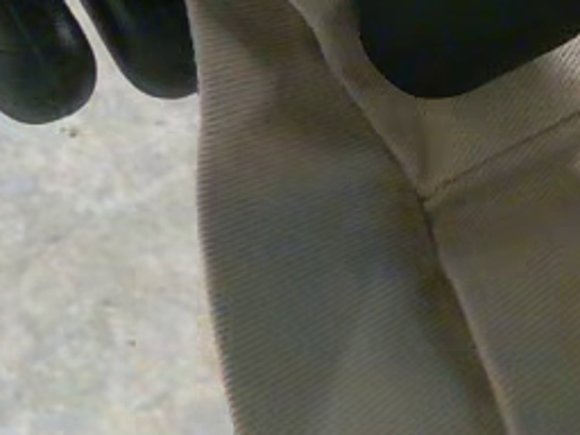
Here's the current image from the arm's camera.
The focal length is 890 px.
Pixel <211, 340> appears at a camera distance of 58.0 centimeters.
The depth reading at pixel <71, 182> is 56.1 centimeters.
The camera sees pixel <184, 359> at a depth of 57.6 centimeters.
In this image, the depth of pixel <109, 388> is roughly 56.7 centimeters.
